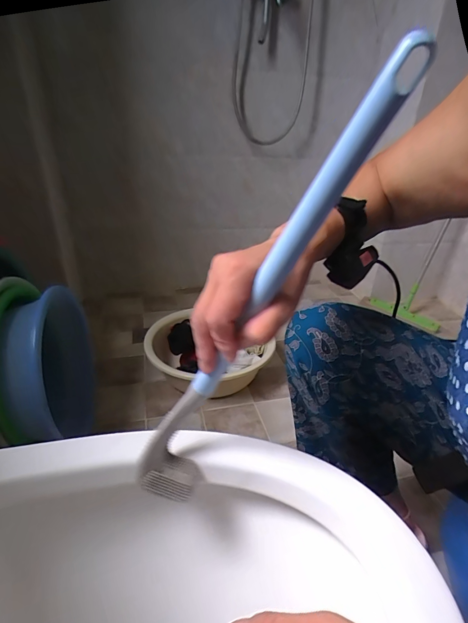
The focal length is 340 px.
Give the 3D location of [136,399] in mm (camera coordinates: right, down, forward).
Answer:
(-280, 253, 971)

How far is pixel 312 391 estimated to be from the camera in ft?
1.408

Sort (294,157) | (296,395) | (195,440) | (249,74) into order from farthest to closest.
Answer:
1. (294,157)
2. (249,74)
3. (296,395)
4. (195,440)

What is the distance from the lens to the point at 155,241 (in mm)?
1559

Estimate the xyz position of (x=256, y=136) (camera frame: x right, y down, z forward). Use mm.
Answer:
(91, -706, 1361)

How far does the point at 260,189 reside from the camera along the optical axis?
5.399 ft

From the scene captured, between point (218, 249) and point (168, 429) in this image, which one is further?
point (218, 249)

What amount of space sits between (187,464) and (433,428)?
293 mm

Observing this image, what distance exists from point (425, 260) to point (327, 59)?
898 millimetres

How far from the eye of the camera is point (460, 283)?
1.550m

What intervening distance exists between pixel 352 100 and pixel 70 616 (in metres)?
1.916

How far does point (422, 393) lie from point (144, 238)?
1.358 metres

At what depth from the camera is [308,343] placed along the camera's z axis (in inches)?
16.53

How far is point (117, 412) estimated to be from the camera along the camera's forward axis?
92.9 cm

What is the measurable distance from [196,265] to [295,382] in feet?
4.581

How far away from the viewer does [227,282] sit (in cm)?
25.3

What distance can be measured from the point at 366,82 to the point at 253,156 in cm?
67.6

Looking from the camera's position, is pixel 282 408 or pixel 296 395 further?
pixel 282 408

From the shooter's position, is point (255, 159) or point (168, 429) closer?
point (168, 429)

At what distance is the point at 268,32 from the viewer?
1.161 metres

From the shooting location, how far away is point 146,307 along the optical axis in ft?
4.761

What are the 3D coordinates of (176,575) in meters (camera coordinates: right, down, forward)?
(-0.062, 0.287, 0.367)

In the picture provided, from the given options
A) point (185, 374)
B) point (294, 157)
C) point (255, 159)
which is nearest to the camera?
point (185, 374)
